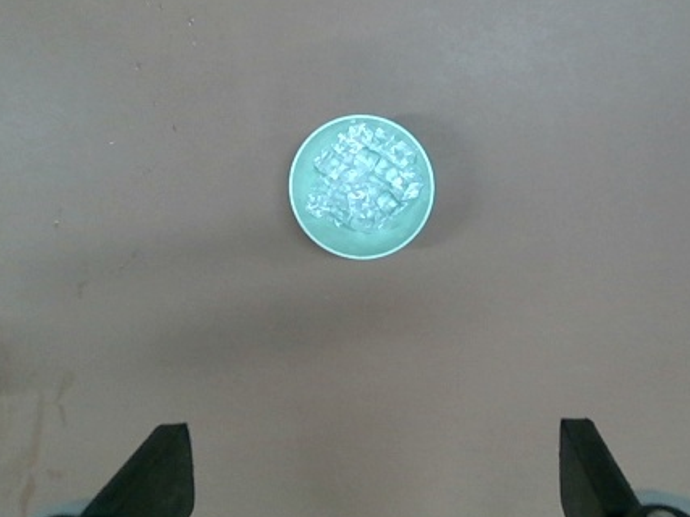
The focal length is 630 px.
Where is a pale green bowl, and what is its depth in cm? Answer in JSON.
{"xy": [340, 241], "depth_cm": 59.5}
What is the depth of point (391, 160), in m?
0.595
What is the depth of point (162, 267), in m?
0.641
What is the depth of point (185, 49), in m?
0.609
